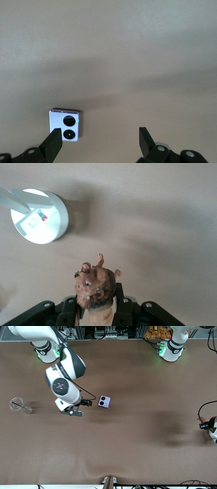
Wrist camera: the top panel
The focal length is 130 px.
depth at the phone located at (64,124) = 32.3 centimeters
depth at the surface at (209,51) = 29.0 centimeters
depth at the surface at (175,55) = 29.3 centimeters
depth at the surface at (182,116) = 33.6 centimeters
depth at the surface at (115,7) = 26.7 centimeters
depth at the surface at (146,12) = 26.9 centimeters
